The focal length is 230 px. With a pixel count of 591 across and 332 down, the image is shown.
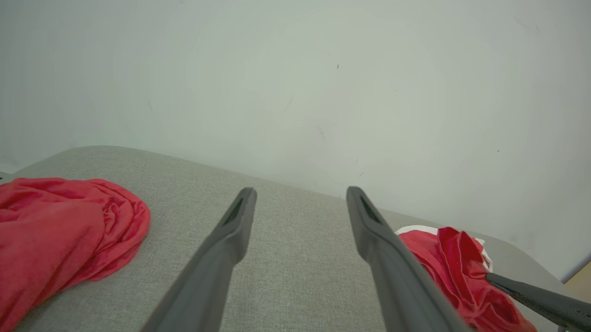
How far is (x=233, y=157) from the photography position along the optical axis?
0.614m

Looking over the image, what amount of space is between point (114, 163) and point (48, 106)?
15.56 inches

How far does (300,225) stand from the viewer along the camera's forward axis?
320mm

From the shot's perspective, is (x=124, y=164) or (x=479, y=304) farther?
(x=124, y=164)

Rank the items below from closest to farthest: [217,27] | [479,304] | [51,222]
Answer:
1. [51,222]
2. [479,304]
3. [217,27]

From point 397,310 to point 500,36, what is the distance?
76.5cm

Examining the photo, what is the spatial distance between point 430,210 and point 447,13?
1.863ft

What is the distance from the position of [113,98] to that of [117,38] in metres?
0.138

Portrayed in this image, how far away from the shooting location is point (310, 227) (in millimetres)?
323

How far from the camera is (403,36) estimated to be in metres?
0.521

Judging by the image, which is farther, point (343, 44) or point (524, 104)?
point (524, 104)

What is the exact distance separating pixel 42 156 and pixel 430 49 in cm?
103.5

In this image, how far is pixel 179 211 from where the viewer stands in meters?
0.276

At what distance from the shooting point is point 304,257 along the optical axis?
0.266 m

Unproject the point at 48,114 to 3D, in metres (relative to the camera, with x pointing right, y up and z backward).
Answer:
(-0.606, 0.115, -0.534)

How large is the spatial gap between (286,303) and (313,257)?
0.228ft

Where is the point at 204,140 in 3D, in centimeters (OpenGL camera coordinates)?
(-22.9, 5.2, -59.0)

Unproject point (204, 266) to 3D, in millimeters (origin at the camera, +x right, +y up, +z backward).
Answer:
(-24, -29, -63)

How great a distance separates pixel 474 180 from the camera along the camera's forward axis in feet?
2.318

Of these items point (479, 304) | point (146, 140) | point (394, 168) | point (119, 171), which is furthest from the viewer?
point (394, 168)

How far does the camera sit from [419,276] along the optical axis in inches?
2.34

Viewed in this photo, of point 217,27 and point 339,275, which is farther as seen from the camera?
point 217,27

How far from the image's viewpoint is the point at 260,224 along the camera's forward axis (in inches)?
11.68
